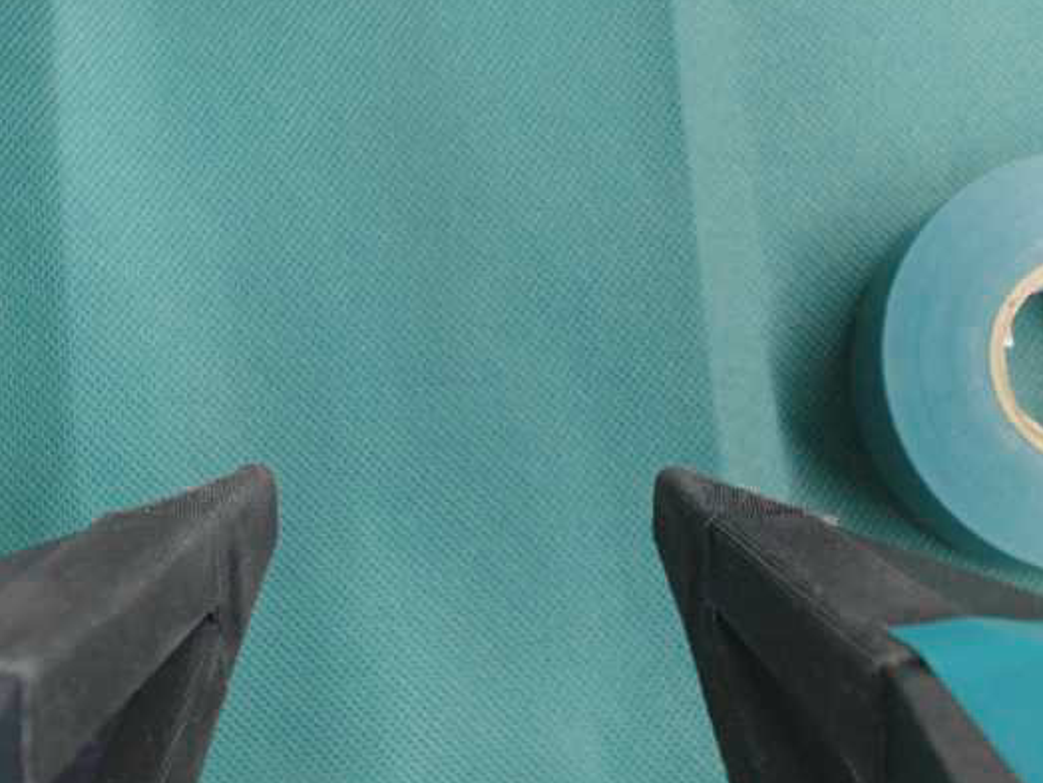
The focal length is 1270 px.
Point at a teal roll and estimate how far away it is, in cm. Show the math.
Pixel: (950, 375)
Opposite edges: (966, 186), (966, 550)
Size in pixels = 550 - 186 = 364 px
Physical size: about 6.1 cm
Distance = focal length * physical size / size in pixels = 1270 * 6.1 / 364 = 21.3 cm
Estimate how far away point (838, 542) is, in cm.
12.5
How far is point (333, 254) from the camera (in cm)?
23.1
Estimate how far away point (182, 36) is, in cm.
23.5
